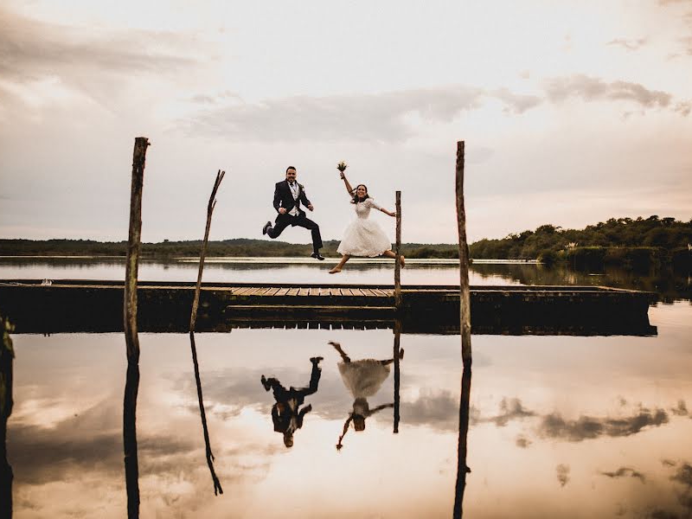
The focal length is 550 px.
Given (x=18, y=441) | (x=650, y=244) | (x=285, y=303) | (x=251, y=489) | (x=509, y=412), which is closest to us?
(x=251, y=489)

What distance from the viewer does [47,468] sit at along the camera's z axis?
4781 mm

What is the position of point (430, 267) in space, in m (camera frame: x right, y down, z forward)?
(7.46, 0.74, 48.97)

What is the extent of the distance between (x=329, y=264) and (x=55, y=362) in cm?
5187

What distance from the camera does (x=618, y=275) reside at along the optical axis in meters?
38.9

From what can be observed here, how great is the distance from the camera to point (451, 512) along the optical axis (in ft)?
13.6

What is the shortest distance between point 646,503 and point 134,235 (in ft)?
26.6

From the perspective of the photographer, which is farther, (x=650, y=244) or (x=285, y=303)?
(x=650, y=244)

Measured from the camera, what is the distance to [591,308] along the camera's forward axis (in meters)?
15.1

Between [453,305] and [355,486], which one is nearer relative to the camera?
[355,486]

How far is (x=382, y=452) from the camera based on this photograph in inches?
206

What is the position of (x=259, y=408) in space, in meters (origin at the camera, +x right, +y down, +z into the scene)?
(-1.05, 1.81, 6.66)

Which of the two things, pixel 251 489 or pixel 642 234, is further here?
pixel 642 234

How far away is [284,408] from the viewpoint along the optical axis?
6.66 m

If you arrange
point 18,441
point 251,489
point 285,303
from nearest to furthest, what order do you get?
point 251,489 → point 18,441 → point 285,303

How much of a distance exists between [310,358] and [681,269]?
48.7 metres

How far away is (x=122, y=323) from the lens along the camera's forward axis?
14.6 m

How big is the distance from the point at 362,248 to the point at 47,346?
7958mm

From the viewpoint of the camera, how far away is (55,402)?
6.94 m

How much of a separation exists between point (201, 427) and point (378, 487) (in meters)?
2.31

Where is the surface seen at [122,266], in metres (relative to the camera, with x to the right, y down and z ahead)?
(-18.23, 0.61, 44.64)

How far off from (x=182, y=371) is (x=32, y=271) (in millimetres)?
34074

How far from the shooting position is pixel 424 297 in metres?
14.5
